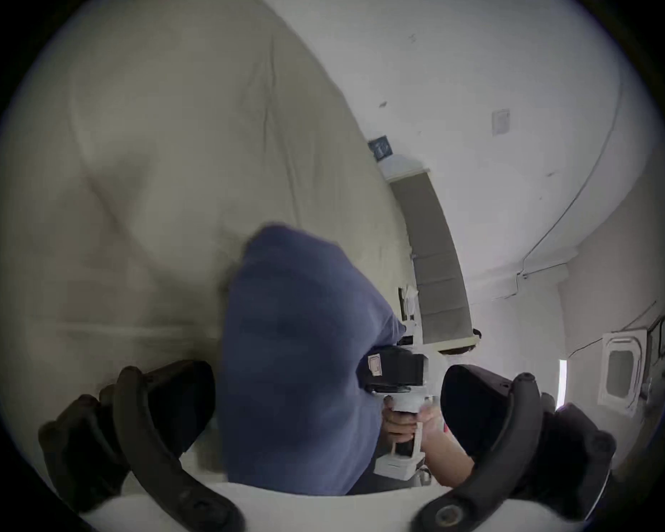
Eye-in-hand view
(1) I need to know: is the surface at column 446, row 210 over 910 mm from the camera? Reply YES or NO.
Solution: YES
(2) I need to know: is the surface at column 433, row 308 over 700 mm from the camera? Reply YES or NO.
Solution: YES
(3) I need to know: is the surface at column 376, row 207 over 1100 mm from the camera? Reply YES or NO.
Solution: NO
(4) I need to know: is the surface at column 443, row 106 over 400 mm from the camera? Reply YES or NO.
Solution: YES
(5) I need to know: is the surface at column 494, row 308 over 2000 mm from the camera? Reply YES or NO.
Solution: YES
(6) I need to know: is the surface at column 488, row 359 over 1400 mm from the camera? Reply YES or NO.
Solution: YES
